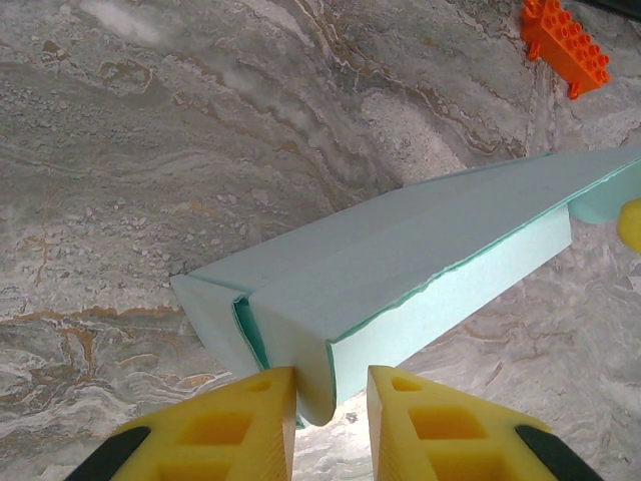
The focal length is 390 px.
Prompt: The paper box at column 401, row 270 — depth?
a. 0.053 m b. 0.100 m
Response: b.

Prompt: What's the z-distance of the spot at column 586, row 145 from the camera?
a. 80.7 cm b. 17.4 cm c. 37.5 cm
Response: c.

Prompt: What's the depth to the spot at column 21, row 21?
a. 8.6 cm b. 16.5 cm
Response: b.

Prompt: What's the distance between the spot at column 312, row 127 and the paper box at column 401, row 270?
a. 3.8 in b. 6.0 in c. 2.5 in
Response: b.

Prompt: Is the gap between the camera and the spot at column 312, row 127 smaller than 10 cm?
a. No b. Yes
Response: a.

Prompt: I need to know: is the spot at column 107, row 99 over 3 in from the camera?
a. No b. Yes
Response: b.

